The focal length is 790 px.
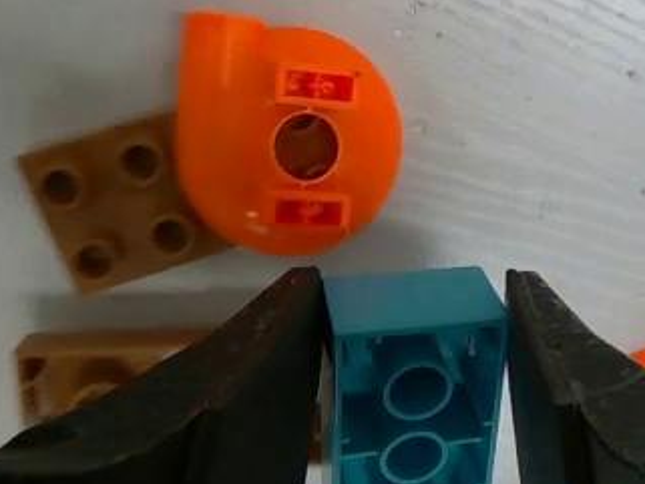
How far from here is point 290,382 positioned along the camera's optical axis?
0.12m

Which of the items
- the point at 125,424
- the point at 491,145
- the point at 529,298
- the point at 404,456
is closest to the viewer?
the point at 125,424

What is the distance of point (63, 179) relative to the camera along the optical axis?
16.5 cm

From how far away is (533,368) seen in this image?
3.78 inches

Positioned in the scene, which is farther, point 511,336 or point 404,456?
point 404,456

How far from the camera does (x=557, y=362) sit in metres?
0.09

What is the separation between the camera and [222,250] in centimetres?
16.9

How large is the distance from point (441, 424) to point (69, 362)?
0.268 ft

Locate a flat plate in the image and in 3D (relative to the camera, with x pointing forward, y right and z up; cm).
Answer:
[115,197], at (16.5, -4.1, 0.9)

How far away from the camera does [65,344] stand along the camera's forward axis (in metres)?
0.18

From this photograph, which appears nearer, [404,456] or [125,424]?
[125,424]

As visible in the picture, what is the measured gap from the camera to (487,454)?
14.3cm

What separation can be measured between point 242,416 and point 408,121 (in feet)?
0.32

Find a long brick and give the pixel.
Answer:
(412, 452)

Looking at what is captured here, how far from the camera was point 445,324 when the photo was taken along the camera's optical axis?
0.428 ft

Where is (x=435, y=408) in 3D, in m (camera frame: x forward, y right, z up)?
(0.137, 0.020, -0.029)

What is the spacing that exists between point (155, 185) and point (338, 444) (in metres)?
0.06

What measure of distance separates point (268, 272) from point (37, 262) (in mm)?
49

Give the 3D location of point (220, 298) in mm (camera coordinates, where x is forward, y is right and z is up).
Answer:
(182, -22, -12)
